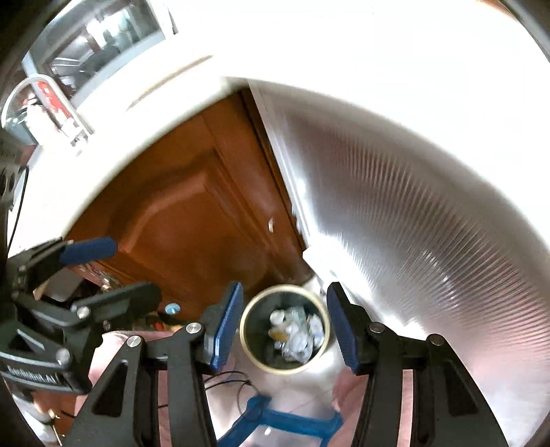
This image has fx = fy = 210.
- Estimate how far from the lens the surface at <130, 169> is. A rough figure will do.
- 0.20 m
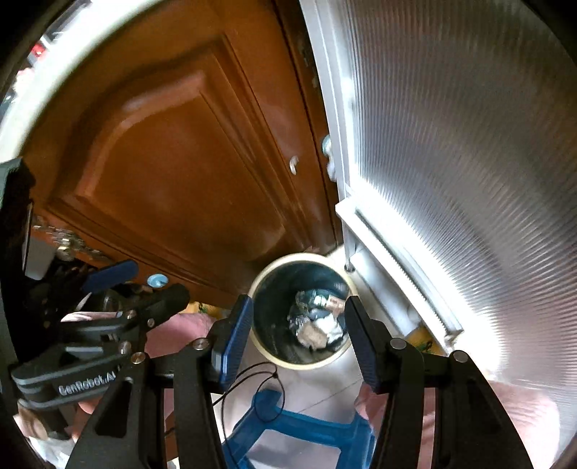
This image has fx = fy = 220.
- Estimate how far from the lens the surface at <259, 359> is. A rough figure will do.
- 0.58 m
